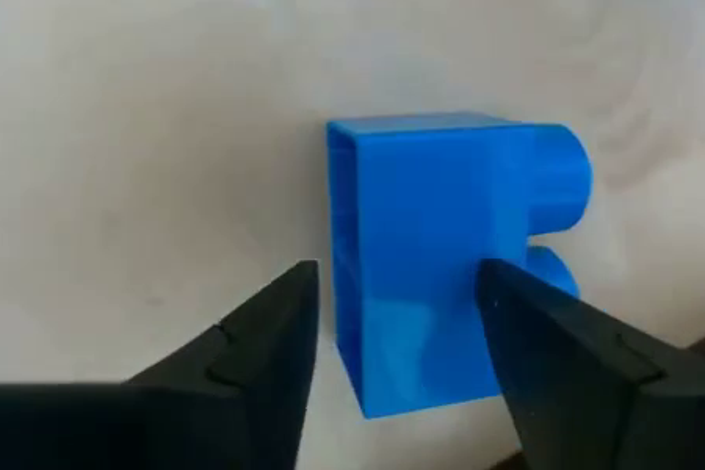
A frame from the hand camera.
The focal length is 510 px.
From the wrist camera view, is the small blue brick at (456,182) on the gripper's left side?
No.
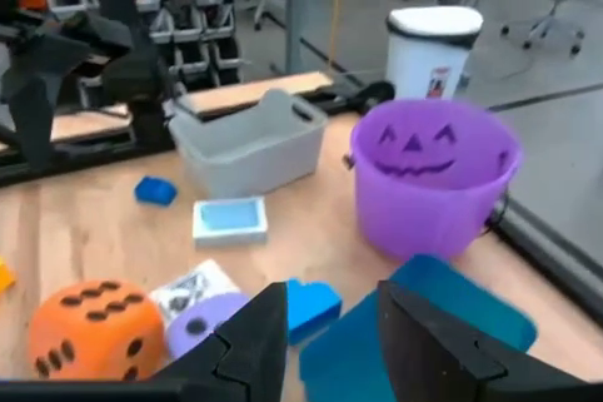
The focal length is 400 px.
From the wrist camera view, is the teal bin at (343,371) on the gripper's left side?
No.
